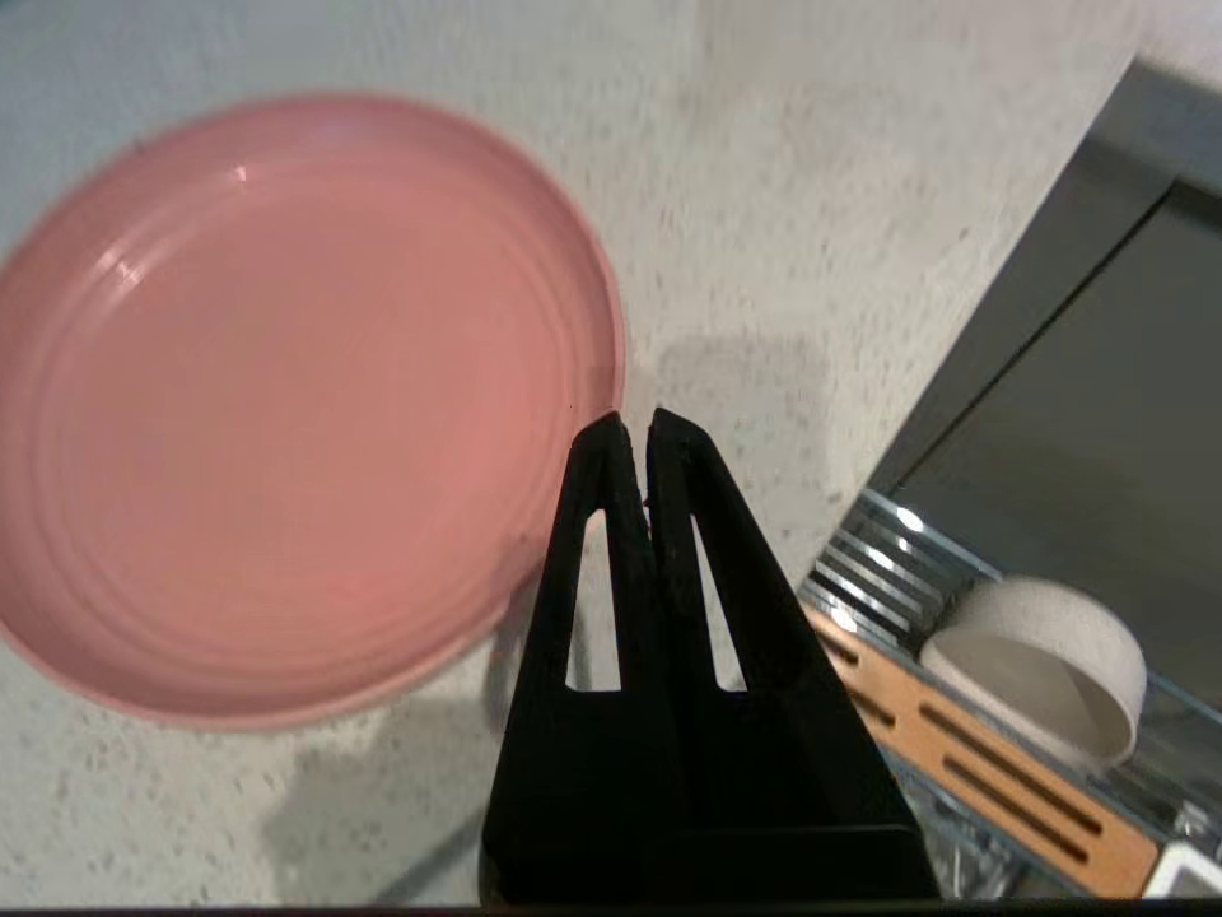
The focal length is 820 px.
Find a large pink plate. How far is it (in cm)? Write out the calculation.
Position in the image: (285, 371)
Edges: (118, 707), (423, 107)
Span in pixels = √((423 - 118)² + (707 - 107)²) = 673 px
True span ≈ 20.0 cm
Depth = focal length × true span / span in pixels = 820 × 20.0 / 673 = 24.4 cm
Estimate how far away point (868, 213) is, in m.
0.270
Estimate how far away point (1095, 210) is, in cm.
35.2
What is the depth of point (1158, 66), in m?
0.276
